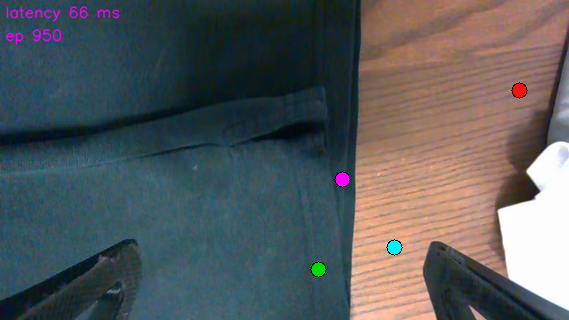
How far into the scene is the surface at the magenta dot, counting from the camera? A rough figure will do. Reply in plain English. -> About 16 cm.
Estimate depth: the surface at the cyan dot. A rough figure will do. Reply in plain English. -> Somewhere near 17 cm.
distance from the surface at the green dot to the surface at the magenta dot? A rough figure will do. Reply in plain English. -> approx 5 cm
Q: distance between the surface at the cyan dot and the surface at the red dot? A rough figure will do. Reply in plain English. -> It's about 11 cm.
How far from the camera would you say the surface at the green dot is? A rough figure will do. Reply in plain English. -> Roughly 16 cm from the viewpoint.
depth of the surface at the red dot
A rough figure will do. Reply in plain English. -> Depth: 16 cm.
